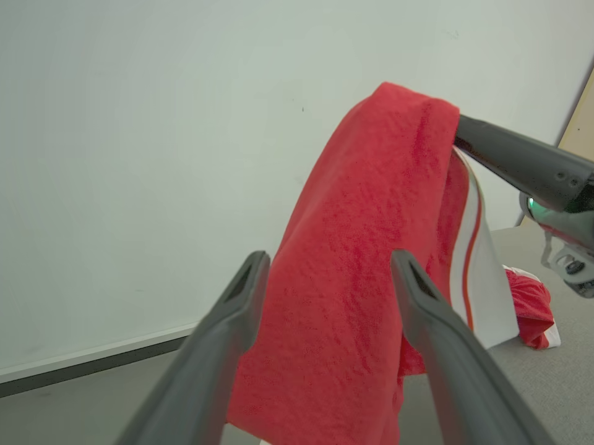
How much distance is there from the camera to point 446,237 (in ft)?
0.517

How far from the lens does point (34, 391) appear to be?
2.047 feet

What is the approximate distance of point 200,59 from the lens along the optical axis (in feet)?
1.790

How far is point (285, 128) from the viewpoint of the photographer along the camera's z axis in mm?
674

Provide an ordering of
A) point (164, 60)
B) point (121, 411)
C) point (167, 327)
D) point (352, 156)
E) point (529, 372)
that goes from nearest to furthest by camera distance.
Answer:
point (352, 156)
point (529, 372)
point (164, 60)
point (121, 411)
point (167, 327)

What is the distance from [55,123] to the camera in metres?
0.486

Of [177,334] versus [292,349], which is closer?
[292,349]

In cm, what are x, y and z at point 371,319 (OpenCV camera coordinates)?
(3.4, 4.5, 13.5)

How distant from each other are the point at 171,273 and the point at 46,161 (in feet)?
1.000

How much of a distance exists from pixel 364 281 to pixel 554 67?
1.485 meters

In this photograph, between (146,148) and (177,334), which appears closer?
(146,148)

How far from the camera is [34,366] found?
606 mm

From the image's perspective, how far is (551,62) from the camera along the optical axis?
1055mm

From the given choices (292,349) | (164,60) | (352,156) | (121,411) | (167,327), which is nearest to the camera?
(292,349)

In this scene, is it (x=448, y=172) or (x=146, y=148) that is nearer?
(x=448, y=172)

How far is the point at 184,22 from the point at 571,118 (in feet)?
5.262

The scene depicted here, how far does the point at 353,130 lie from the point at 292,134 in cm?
54.5

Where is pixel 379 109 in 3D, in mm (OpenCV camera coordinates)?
(44, -60, 159)

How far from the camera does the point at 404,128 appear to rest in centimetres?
15.5

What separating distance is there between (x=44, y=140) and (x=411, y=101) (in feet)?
1.839

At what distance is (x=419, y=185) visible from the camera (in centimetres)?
14.7

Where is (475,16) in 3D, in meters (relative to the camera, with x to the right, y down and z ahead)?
(0.489, -0.568, 0.790)

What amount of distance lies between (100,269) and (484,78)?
116.3 centimetres
